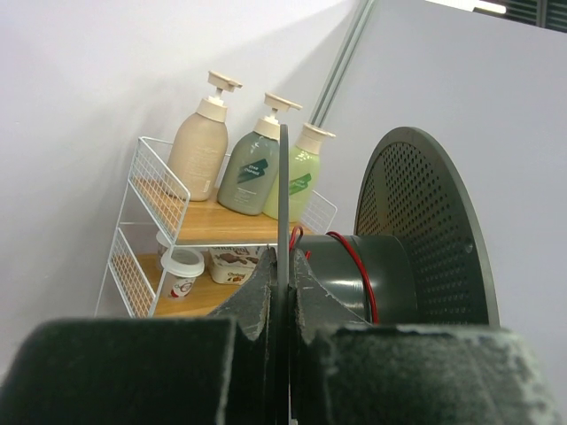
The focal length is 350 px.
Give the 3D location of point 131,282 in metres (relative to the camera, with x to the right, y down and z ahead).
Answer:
(-0.261, 0.116, 0.574)

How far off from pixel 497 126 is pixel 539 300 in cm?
35.7

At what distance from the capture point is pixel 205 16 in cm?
58.0

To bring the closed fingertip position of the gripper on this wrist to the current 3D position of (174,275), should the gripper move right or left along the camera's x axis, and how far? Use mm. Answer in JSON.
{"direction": "left", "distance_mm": 186}

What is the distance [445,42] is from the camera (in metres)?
0.751

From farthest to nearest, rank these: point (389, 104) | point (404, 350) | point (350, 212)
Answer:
point (350, 212), point (389, 104), point (404, 350)

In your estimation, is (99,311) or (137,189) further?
(99,311)

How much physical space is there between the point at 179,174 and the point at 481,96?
0.624 metres

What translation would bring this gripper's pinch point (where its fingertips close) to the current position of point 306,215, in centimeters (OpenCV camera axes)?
(3.8, -1.5, 58.2)

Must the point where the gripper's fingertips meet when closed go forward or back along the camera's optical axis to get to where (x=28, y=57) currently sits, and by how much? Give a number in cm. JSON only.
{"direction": "forward", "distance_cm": 28.7}

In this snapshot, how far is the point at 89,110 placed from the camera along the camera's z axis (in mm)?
519

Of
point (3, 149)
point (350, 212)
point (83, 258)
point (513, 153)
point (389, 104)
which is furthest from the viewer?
point (350, 212)

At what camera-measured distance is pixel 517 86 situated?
0.677 m

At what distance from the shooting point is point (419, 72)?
78.7 centimetres

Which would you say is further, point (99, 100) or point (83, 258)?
point (83, 258)

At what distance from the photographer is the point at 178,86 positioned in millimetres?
606

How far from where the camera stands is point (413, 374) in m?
0.031

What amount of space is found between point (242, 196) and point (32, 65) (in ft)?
1.102

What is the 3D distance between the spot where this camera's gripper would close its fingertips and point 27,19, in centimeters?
48.7

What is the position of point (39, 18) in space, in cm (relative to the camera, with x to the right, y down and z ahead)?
(-30.9, -24.2, 42.7)

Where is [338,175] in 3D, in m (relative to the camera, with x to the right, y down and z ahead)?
(0.133, -0.100, 0.931)

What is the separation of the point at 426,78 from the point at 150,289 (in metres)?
0.715

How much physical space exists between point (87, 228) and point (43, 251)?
0.074 m

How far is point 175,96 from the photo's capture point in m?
0.611

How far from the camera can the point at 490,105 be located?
27.80 inches

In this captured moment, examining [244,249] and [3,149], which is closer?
[3,149]

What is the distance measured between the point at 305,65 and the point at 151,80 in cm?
38.2
